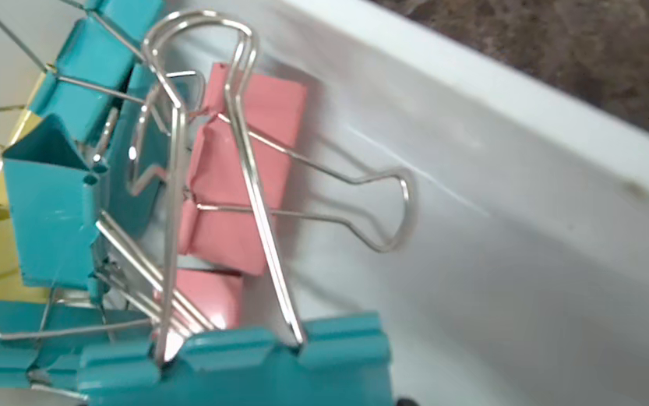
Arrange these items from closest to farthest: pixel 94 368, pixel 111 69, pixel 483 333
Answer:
pixel 94 368
pixel 483 333
pixel 111 69

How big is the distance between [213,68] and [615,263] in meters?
0.112

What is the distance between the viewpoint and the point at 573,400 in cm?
12.9

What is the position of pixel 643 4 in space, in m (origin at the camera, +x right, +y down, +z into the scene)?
(0.071, -0.044, 0.131)

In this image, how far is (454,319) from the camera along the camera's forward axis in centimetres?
13.8

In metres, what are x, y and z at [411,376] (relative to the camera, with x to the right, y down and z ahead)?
(0.019, 0.039, 0.140)

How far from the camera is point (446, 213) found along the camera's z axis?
0.140 meters

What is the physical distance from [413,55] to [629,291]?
0.255 ft

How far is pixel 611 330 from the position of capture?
0.419 ft

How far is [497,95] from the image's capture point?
7.6 centimetres

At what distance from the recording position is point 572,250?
131mm

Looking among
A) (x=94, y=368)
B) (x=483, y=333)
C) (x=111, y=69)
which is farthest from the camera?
(x=111, y=69)

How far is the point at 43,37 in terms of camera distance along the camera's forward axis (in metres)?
0.166

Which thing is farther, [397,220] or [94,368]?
[397,220]

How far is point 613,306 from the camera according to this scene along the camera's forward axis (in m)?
0.128

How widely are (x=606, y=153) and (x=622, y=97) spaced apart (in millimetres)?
70

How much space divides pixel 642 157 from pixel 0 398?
0.629ft

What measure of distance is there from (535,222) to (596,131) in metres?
0.064

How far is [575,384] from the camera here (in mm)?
129

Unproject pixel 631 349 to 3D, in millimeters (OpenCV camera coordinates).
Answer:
(62, 27, 126)
